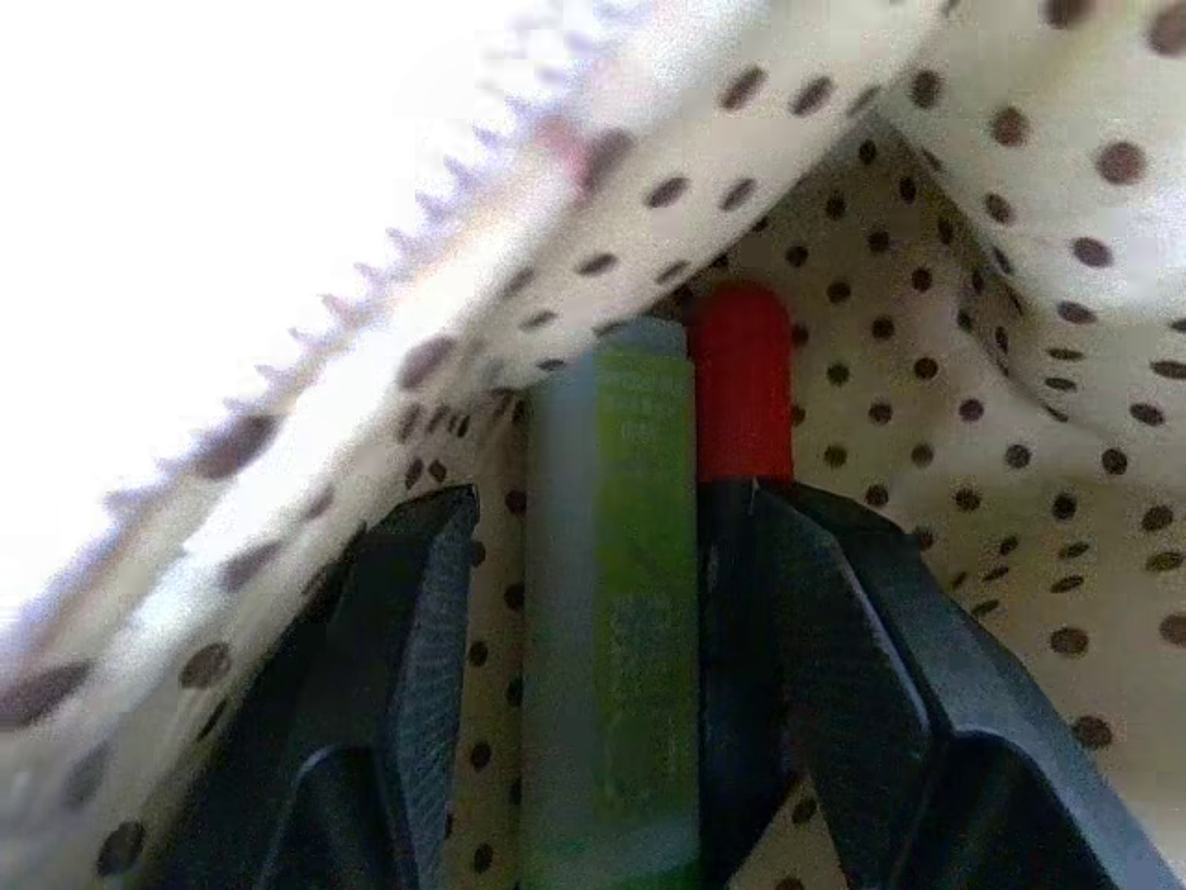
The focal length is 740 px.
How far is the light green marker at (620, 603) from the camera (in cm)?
10.8
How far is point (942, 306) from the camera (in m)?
0.12
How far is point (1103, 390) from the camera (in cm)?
9.8
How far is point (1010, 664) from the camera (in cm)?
6.3
